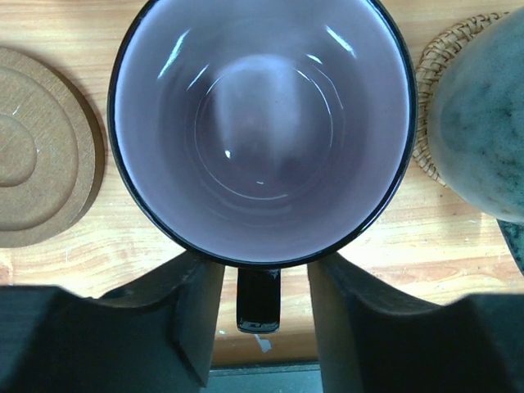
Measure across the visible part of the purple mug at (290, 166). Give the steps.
Real size ≈ 8.1 cm
Opposite edges: (118, 166), (406, 166)
Apparent size = 406 - 118 = 288 px
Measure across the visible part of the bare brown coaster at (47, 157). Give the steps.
Real size ≈ 9.2 cm
Opposite edges: (49, 69), (49, 237)
Apparent size = 237 - 69 = 168 px
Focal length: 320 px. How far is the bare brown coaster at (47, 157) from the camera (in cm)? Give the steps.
Depth = focal length * real size / apparent size = 320 * 9.2 / 168 = 17.5 cm
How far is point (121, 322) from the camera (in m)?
0.05
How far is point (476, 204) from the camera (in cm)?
14.6
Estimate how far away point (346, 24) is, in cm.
9.4
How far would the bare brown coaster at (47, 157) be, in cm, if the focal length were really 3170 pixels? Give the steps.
Depth = focal length * real size / apparent size = 3170 * 9.2 / 168 = 173.6 cm
